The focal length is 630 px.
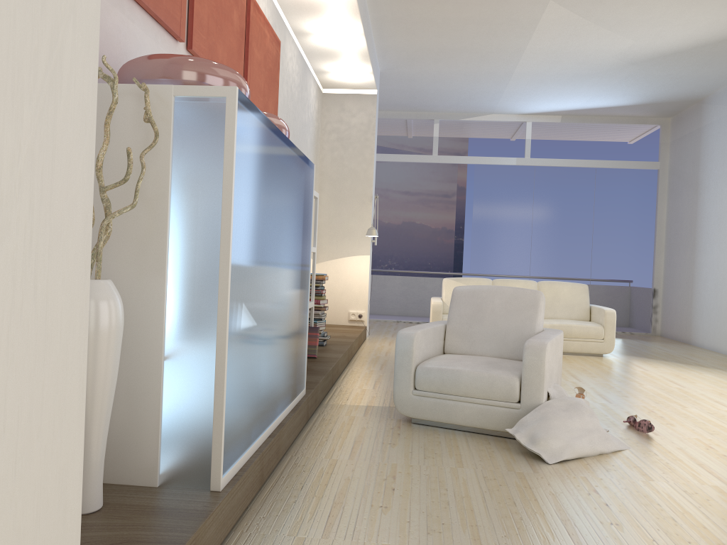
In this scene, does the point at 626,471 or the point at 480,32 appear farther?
the point at 480,32

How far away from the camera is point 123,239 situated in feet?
7.18

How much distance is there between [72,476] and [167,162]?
4.19ft

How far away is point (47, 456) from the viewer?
1068mm

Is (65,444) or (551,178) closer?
(65,444)

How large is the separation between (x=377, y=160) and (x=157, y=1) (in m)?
7.87

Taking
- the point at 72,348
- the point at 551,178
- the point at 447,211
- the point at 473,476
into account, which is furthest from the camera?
the point at 447,211

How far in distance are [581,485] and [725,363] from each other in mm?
5457

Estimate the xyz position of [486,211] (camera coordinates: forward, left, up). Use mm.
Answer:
(10624, -2079, 1036)

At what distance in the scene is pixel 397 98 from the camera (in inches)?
389

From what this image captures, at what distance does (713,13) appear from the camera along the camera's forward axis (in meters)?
6.20

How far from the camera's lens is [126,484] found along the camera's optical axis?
7.21 feet

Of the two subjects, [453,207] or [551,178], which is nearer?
[551,178]

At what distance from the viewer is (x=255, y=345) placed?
2563 millimetres

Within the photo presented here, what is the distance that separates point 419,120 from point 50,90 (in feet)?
33.7

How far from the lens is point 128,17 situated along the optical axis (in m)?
2.79

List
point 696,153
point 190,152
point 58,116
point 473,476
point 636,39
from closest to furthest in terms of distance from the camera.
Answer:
point 58,116
point 190,152
point 473,476
point 636,39
point 696,153

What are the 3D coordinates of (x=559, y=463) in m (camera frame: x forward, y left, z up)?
(3.20, -1.00, -0.97)

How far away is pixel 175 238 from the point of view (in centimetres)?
218

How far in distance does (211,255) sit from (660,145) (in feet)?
32.9

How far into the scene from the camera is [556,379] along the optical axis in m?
3.97

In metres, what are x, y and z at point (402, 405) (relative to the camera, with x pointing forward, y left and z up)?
(3.89, -0.24, -0.82)

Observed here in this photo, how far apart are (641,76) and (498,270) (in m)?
3.72
